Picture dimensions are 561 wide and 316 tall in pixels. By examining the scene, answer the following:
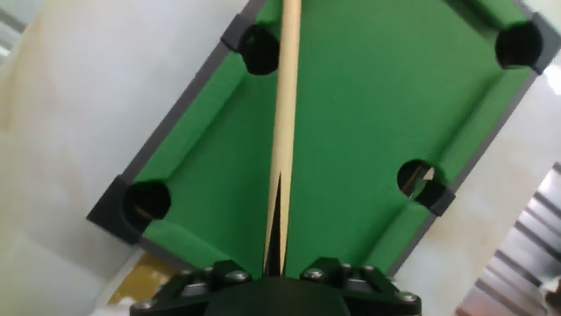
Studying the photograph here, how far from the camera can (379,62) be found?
330 millimetres

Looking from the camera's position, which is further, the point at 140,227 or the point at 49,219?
the point at 49,219

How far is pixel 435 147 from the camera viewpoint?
0.35 meters

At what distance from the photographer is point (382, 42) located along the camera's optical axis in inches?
12.94

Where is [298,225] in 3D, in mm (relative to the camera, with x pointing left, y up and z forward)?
(-13, -60, 334)

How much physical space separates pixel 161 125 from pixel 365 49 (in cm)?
17.3

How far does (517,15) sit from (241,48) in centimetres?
23.5

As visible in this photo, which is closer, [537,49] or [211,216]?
[211,216]

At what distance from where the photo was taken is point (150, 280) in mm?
315

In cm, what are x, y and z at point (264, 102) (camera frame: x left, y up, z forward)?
(1.5, 4.1, 31.3)

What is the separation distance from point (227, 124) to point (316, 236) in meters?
0.12

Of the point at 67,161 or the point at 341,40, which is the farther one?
the point at 67,161

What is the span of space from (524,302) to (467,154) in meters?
0.25

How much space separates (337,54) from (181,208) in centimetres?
17.5

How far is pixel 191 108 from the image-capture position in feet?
0.94

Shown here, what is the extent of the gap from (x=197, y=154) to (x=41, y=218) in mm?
156

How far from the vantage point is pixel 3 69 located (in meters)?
0.32

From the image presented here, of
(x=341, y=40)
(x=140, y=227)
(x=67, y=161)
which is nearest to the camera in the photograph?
(x=140, y=227)

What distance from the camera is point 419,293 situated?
0.43 metres

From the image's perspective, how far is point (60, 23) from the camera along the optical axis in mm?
327

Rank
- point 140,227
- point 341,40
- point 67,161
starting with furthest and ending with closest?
point 67,161
point 341,40
point 140,227

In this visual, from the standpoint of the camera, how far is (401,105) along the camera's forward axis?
339 mm

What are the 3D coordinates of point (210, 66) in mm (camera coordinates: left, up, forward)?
(52, 64, 288)
